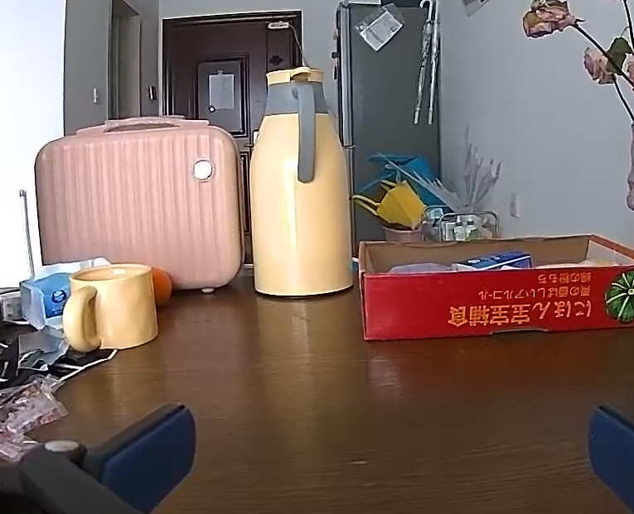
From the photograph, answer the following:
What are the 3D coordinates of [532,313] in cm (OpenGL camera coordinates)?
(22.3, -5.9, -61.6)

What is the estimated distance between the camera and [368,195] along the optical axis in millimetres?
3387

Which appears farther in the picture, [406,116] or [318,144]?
[406,116]

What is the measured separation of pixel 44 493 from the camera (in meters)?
0.078

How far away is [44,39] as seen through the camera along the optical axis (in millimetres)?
2798

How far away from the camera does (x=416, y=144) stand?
11.381 ft

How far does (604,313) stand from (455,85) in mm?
2688

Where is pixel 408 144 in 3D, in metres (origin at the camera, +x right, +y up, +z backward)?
(0.518, 0.643, -3.469)

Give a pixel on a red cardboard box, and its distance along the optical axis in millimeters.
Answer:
(510, 299), 614 millimeters

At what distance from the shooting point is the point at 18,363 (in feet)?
1.684

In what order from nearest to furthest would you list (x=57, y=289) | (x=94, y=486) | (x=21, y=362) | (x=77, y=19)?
(x=94, y=486) < (x=21, y=362) < (x=57, y=289) < (x=77, y=19)

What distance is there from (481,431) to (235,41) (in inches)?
199.04

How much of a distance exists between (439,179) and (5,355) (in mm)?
3182

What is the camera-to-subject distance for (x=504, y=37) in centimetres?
226.1

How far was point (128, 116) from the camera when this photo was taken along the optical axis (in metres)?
4.386

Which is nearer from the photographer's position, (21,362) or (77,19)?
(21,362)

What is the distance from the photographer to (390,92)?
341.6 cm

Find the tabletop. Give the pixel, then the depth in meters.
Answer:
(398, 406), 0.468 meters

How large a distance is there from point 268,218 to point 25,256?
257.6 centimetres
